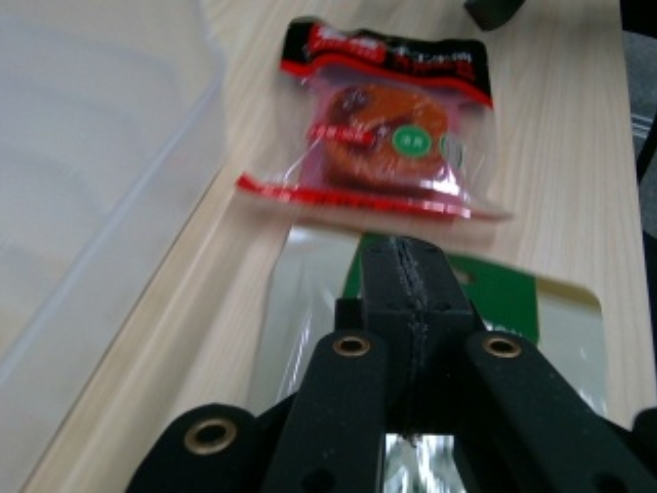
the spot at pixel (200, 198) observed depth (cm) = 20
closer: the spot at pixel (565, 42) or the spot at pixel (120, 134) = spot at pixel (120, 134)
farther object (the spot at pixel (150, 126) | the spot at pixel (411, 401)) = spot at pixel (150, 126)
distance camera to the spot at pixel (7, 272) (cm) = 18
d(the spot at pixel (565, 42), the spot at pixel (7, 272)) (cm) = 32
